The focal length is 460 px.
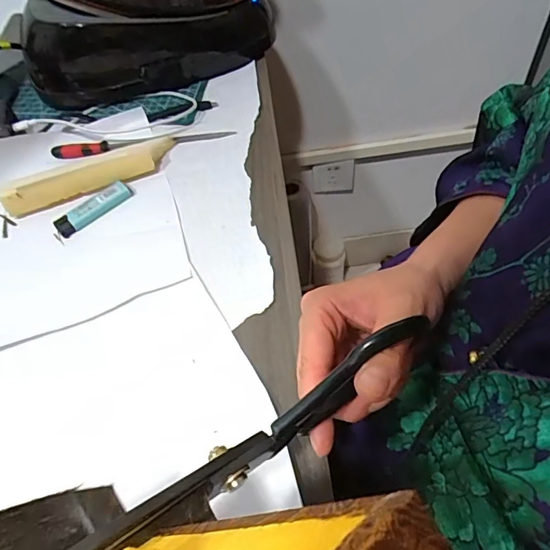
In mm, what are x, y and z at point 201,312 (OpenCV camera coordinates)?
(-61, 31, 380)

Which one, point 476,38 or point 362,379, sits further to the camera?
point 476,38

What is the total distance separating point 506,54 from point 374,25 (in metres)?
0.26

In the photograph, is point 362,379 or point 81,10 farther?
point 81,10

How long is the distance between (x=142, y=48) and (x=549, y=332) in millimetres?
573

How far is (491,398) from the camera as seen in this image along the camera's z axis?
0.828 ft

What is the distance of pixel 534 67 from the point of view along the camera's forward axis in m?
0.81

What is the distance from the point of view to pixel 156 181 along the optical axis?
0.49 meters

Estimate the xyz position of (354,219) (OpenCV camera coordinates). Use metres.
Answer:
(0.206, -0.145, 1.201)

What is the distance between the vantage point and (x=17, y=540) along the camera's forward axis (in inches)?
6.42

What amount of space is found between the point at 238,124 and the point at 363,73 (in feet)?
1.58

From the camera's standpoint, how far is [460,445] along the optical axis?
1.012 ft

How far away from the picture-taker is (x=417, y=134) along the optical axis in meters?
1.02

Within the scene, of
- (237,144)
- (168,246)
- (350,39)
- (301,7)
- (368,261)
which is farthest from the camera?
(368,261)

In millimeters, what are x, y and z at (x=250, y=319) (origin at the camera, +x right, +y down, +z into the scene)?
(-20, 36, 377)

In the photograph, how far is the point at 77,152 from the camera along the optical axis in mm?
522

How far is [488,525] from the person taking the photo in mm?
281

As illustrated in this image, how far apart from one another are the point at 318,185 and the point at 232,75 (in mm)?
494

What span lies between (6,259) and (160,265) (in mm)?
160

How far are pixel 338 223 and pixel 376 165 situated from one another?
0.19m

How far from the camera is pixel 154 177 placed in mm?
489

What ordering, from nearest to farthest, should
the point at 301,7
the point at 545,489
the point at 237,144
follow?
the point at 545,489 < the point at 237,144 < the point at 301,7
